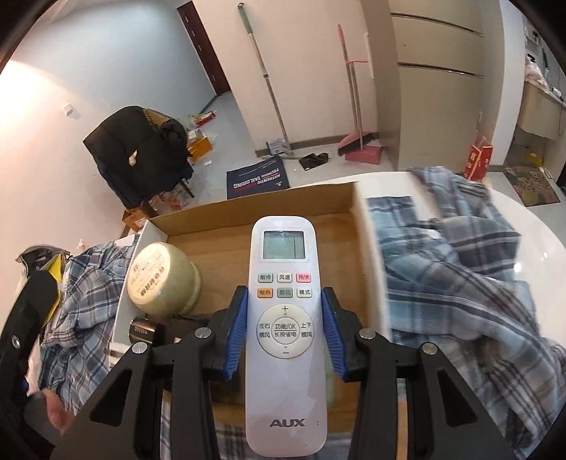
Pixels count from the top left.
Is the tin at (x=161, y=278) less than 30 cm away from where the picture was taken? Yes.
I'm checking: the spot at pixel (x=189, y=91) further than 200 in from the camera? No.
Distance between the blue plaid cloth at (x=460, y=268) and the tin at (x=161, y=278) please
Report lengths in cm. About 24.6 cm, straight-line.
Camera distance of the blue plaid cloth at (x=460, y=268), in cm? About 12.5 cm from the camera.
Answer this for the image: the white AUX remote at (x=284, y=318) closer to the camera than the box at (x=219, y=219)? Yes.
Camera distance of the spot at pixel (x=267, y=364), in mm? Estimated at 94 mm.
